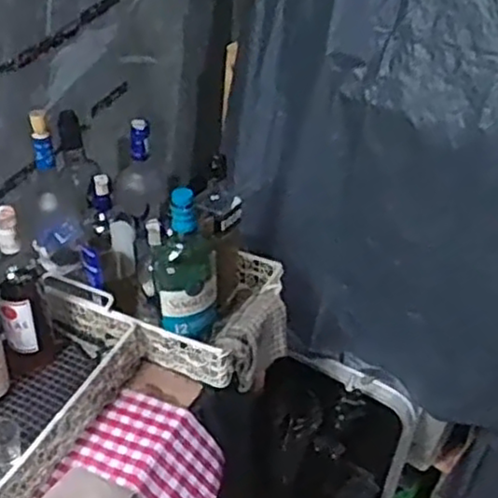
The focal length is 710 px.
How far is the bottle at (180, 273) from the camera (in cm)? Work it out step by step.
Edge pixels: (185, 187), (184, 337)
Actual size ≈ 22.6 cm
Size in the image = √((185 − 184)² + (337 − 187)²) = 150 px
Depth = focal length × actual size ÷ size in the image = 710 × 22.6 ÷ 150 = 107.0 cm
